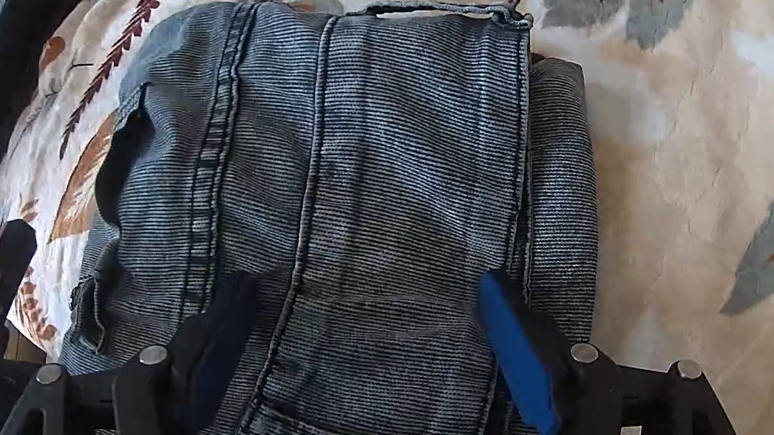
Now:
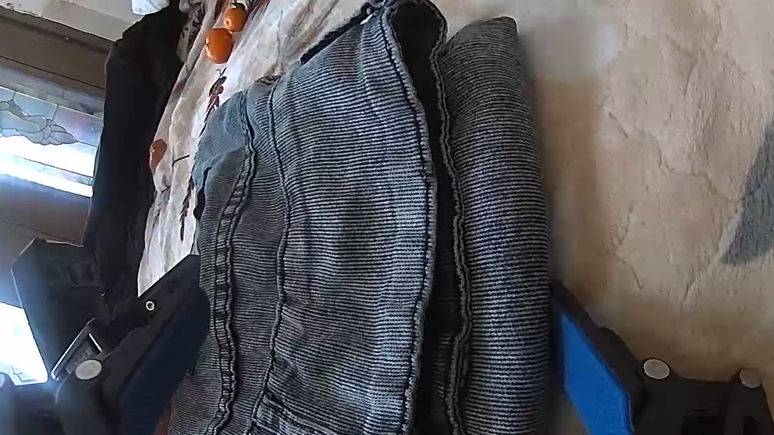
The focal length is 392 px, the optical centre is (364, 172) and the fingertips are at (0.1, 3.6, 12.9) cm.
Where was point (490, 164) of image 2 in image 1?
[568, 200]
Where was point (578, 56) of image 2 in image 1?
[629, 124]
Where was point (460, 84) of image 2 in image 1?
[546, 116]
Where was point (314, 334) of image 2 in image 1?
[348, 333]
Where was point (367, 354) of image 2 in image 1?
[430, 358]
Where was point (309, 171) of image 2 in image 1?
[373, 152]
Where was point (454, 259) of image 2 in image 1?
[522, 278]
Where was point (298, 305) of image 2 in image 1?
[321, 298]
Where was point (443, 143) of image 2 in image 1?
[528, 172]
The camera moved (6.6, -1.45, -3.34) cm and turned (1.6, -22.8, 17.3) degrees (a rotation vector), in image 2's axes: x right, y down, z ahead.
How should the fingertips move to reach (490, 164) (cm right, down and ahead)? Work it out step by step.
In image 1: (568, 200)
Lens distortion: too large to triangulate
Estimated depth ≈ 11.2 cm
Right of the camera = (x - centre x) · depth / focal length = (490 - 364) · 11.2 / 392 = 3.6 cm
Down from the camera = (y - centre y) · depth / focal length = (164 - 172) · 11.2 / 392 = -0.2 cm
Offset = (right, down, depth) - fingertips = (3.6, -0.2, 11.2) - (0.1, 3.6, 12.9) = (3.5, -3.8, -1.7) cm
Would closing now pinch that exact spot? no
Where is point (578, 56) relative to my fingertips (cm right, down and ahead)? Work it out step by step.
In image 1: (629, 124)
Lens distortion: too large to triangulate
Estimated depth ≈ 11.4 cm
Right of the camera ≈ 7.2 cm
Down from the camera ≈ -3.9 cm
Offset = (right, down, depth) - fingertips = (7.2, -3.9, 11.4) - (0.1, 3.6, 12.9) = (7.1, -7.5, -1.5) cm
Would closing now pinch that exact spot? no
